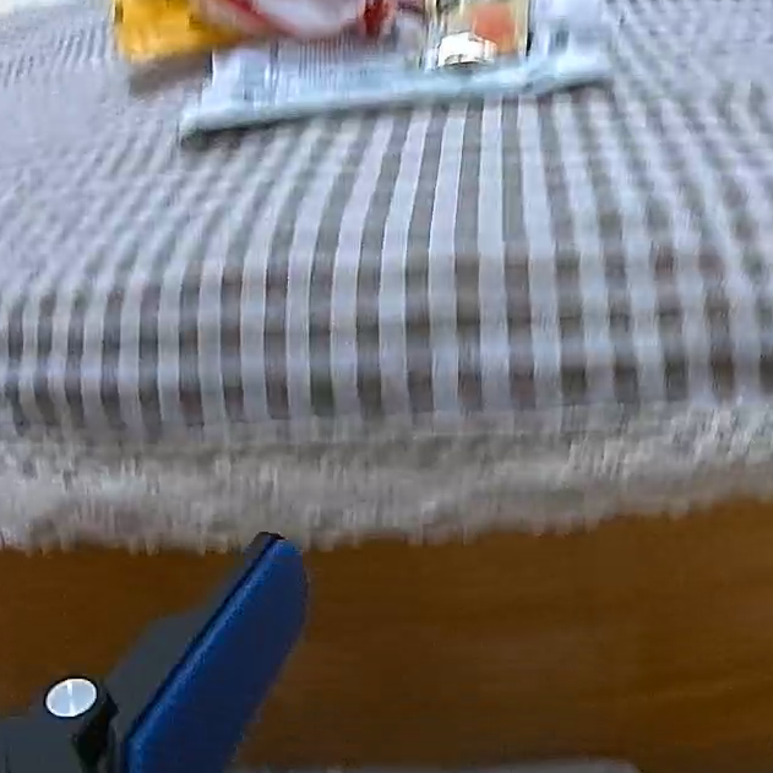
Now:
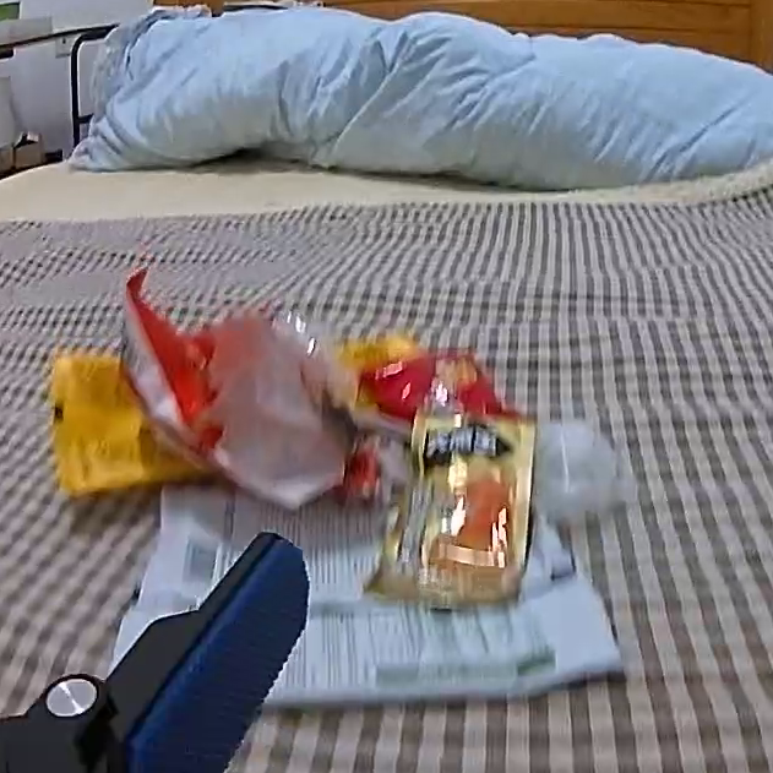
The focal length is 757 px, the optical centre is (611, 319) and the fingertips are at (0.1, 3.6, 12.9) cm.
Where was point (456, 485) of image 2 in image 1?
[464, 14]
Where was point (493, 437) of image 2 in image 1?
out of view
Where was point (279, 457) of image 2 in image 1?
[316, 3]
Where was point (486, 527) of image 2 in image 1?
[492, 35]
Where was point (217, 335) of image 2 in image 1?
out of view
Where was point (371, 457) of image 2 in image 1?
[390, 8]
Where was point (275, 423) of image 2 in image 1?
out of view
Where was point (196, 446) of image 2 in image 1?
out of view
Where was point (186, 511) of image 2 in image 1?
[234, 60]
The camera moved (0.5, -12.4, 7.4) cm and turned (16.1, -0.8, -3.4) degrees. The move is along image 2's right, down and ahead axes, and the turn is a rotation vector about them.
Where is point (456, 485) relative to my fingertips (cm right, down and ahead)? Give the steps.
Match in image 1: (464, 14)
Lens distortion: too large to triangulate
Estimated depth ≈ 31.5 cm
Right of the camera ≈ -6.7 cm
Down from the camera ≈ 7.1 cm
From the fingertips = (right, down, depth) - fingertips = (-6.7, 7.1, 31.5) - (0.1, 3.6, 12.9) = (-6.8, 3.5, 18.6) cm
Between the fingers? no
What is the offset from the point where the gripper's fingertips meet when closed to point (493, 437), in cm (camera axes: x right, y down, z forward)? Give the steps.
Match in image 1: out of view, so can't triangulate
Estimated depth ≈ 34.1 cm
Right of the camera = (x - centre x) · depth / focal length = (493 - 611) · 34.1 / 757 = -5.3 cm
Down from the camera = (y - centre y) · depth / focal length = (437 - 319) · 34.1 / 757 = 5.3 cm
From the fingertips = (right, down, depth) - fingertips = (-5.3, 5.3, 34.1) - (0.1, 3.6, 12.9) = (-5.4, 1.7, 21.2) cm
Between the fingers? no
